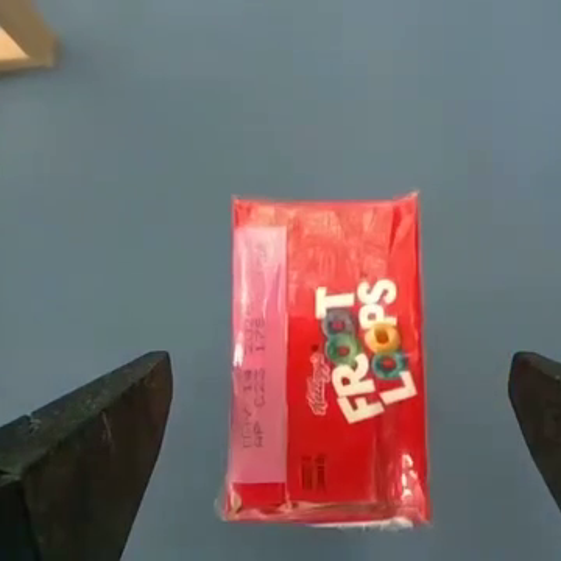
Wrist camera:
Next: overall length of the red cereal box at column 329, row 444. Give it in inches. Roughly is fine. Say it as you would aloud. three inches
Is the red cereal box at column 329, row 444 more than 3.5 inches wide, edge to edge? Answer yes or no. no
